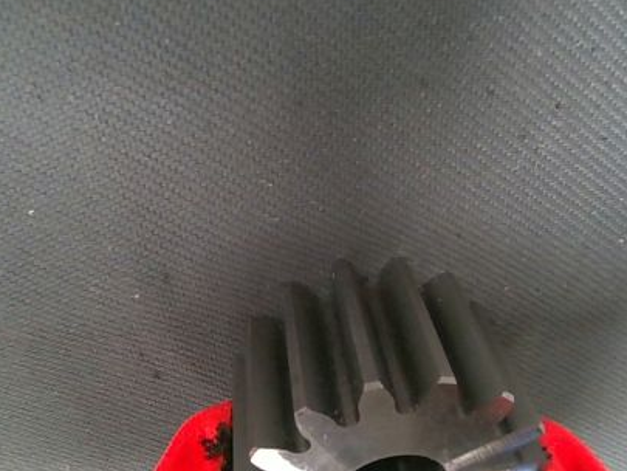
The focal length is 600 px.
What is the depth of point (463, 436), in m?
0.074
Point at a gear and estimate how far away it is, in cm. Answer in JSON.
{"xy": [376, 405], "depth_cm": 7.0}
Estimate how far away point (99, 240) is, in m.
0.081
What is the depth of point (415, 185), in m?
0.081
